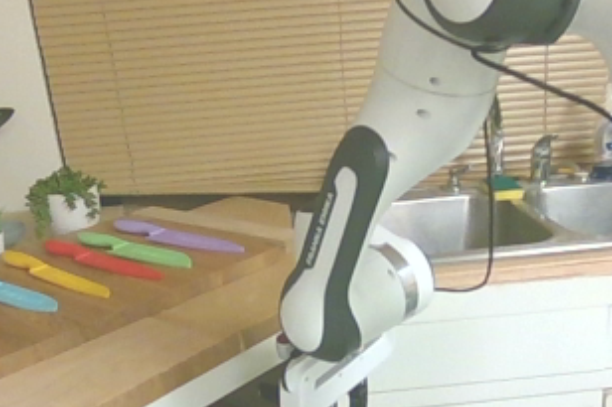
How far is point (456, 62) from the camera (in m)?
0.65
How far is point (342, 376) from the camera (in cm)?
98.0
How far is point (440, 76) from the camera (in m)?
0.65
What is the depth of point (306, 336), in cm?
79.1
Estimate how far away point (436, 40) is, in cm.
63.8
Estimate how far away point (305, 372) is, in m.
0.92
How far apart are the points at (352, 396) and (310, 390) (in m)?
0.12
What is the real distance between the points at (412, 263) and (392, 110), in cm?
20.4
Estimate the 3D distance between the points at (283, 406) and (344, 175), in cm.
33.9
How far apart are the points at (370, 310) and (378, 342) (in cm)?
23.4
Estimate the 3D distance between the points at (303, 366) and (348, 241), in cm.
24.0
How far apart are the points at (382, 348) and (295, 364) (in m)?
0.16
